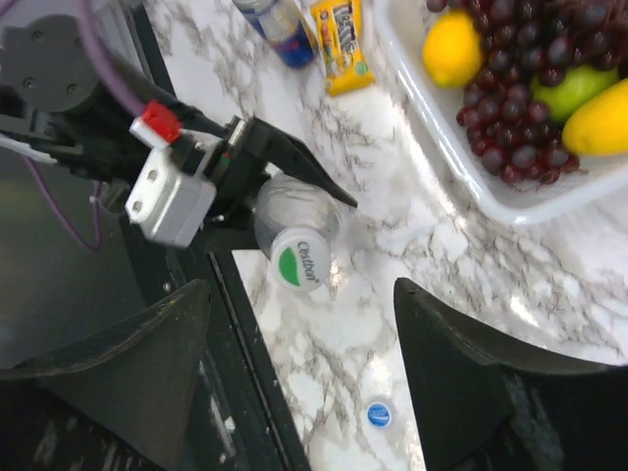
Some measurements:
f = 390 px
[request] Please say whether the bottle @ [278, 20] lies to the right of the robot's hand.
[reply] No.
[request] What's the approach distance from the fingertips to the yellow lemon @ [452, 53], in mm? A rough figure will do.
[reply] Roughly 294 millimetres.
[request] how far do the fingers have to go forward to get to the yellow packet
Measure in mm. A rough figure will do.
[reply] Roughly 428 millimetres.
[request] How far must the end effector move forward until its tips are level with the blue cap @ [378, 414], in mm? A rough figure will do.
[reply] Roughly 42 millimetres.
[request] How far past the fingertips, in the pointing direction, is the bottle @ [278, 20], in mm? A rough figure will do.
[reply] Roughly 359 millimetres.
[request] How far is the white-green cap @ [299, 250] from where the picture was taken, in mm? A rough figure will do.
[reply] Roughly 196 millimetres.
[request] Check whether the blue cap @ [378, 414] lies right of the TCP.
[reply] Yes.
